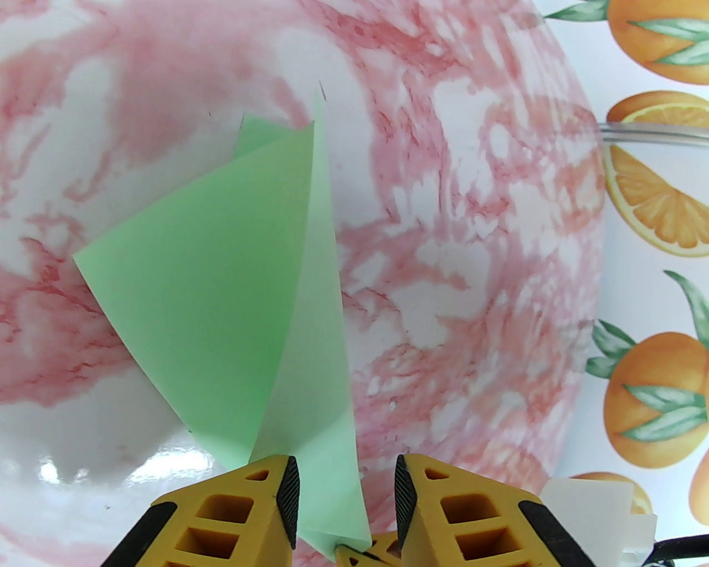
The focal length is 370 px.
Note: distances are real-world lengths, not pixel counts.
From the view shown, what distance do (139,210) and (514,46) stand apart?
0.959 feet

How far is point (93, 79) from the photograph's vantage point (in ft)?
0.222

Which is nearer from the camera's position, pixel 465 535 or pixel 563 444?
pixel 465 535

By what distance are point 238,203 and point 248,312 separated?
0.103ft

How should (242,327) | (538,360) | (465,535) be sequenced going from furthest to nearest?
(538,360) → (242,327) → (465,535)

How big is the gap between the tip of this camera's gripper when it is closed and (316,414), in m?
0.032

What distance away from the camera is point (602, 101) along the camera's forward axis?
1.533 ft

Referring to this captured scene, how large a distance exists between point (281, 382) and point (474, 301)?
13.2cm

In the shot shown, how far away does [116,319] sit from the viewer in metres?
0.083

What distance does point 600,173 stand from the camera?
1.614 feet

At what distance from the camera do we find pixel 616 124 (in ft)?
1.706

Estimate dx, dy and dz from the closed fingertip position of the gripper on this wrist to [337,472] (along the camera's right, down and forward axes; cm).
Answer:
(0.2, 2.5, 3.9)

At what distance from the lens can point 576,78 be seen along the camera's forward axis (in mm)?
385

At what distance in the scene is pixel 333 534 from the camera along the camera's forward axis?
0.134 m

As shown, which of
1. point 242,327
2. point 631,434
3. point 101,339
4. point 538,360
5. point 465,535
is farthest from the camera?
point 631,434

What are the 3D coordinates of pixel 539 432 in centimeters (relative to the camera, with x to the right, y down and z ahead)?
(23.6, 17.8, 38.0)

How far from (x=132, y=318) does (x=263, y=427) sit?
2.03 inches

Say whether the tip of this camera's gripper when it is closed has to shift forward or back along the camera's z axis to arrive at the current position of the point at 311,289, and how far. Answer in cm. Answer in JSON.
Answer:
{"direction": "forward", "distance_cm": 3.0}

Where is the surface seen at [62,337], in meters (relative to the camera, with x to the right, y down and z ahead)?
(-0.072, 0.013, 0.073)

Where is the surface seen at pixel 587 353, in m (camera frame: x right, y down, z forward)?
(0.421, 0.117, 0.532)

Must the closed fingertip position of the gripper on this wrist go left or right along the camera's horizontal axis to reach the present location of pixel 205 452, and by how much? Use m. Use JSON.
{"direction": "left", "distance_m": 0.039}

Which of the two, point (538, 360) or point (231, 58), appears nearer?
point (231, 58)

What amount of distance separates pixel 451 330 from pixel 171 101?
0.165m

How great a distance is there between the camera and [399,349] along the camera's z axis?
0.532 feet

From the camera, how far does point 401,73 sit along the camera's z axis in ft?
0.469

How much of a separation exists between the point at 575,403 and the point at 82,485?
691 mm

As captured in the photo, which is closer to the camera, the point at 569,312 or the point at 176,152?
the point at 176,152
